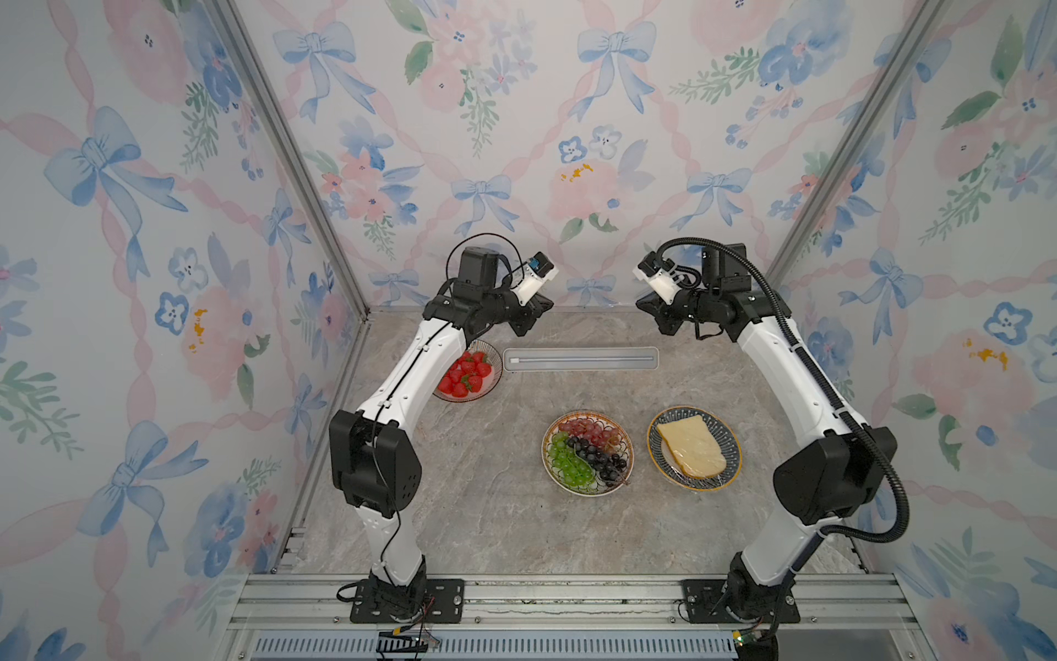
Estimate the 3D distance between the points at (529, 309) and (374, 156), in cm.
54.3
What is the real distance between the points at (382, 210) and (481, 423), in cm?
58.3
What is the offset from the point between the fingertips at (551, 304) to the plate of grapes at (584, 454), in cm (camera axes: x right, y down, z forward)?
7.5, 31.7, 7.1
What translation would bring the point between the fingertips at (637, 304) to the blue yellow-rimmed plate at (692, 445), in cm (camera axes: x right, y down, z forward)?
14.3, 30.6, 8.4
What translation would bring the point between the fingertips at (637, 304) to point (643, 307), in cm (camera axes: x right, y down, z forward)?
0.8, 0.7, -1.3
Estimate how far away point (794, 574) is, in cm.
59.9
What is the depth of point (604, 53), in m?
0.777
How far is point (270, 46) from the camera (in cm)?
75.6
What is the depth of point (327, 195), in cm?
98.7
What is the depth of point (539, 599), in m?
0.774
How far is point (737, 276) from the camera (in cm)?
63.3
